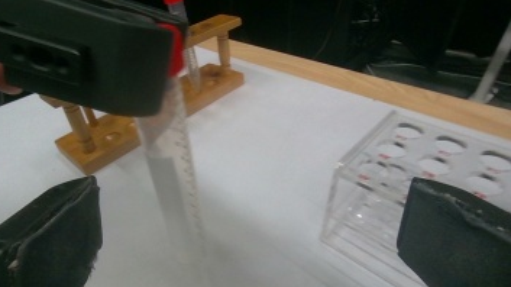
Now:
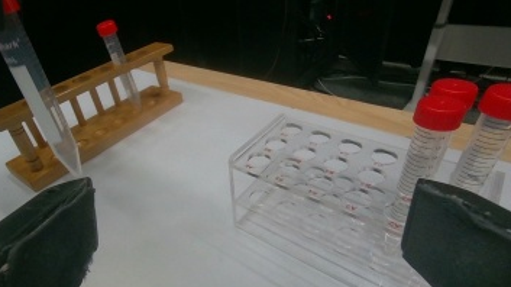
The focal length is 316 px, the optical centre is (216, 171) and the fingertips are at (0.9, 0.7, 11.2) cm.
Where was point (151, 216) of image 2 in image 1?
[219, 218]
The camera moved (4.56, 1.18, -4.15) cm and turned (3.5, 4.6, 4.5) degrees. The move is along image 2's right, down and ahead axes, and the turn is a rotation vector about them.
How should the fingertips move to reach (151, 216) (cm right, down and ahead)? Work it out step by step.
In image 1: (219, 218)
Lens distortion: small
Corrected for the turn = (219, 218) rotated by (-3.5, -4.6, -4.5) degrees = (198, 239)
Parallax in x = 198 - 151 = 47 px
Pixels from centre = 198 - 216 = -18 px
Depth = (focal length · move right - pixels from centre · move ahead) / parallax = (316 · 4.56 - (-18) · (-4.15)) / 47 = (1440.96 - 74.7) / 47 = 1366.26 / 47 = 29.1 cm
Right of the camera = (x - centre x) · depth / focal length = (151 - 216) · 29.1 / 316 = -6.0 cm
Down from the camera = (y - centre y) · depth / focal length = (216 - 171) · 29.1 / 316 = 4.1 cm
Offset = (right, down, depth) - fingertips = (-6.0, 4.1, 29.1) - (0.9, 0.7, 11.2) = (-6.9, 3.4, 17.9) cm
Between the fingers? no
